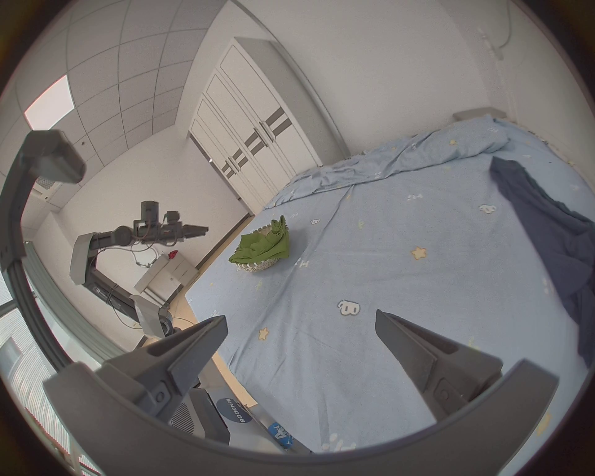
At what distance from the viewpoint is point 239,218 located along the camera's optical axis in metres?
3.58

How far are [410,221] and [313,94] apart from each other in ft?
5.67

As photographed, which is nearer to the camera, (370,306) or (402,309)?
(402,309)

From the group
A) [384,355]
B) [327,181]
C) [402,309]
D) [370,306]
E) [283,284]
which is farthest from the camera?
[327,181]

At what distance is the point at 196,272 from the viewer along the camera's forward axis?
282.3 cm

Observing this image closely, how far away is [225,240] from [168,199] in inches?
57.74

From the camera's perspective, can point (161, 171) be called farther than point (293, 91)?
Yes

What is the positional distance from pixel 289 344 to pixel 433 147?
87.9cm

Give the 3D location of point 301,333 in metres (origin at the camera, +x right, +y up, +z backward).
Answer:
(0.011, -0.212, -0.327)

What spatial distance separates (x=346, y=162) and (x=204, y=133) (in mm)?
2014

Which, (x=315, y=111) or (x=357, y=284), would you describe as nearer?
(x=357, y=284)

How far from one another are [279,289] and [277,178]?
62.12 inches

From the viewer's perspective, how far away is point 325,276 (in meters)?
0.42

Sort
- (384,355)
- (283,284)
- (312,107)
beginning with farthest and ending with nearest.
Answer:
1. (312,107)
2. (283,284)
3. (384,355)

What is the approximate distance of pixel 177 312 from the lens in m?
2.20

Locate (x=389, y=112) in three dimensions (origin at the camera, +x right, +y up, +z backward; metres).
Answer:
(0.863, 1.172, -1.123)

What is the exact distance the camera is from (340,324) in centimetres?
29.8

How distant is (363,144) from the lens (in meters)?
1.50

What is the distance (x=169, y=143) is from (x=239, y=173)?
228.7 centimetres

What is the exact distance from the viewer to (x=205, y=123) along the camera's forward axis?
1.65 meters

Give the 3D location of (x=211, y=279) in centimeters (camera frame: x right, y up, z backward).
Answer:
(-50.9, -24.5, -86.8)

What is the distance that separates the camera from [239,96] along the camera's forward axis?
47.32 inches

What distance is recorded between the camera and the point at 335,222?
0.60 m
